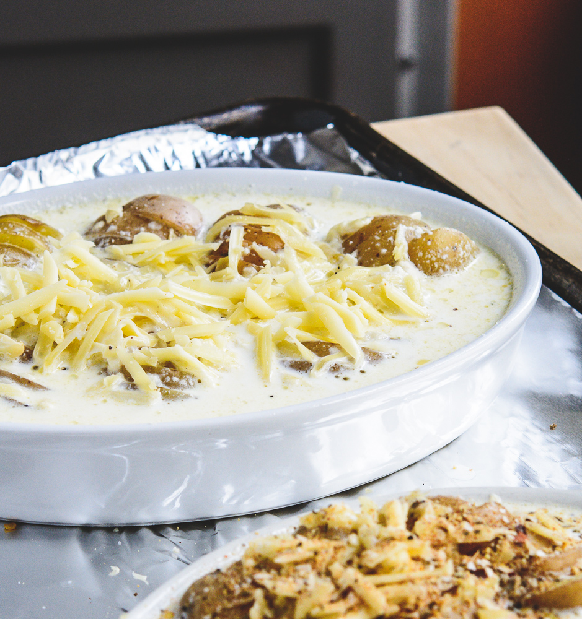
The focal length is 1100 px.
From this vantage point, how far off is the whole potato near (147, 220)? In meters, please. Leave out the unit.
0.55
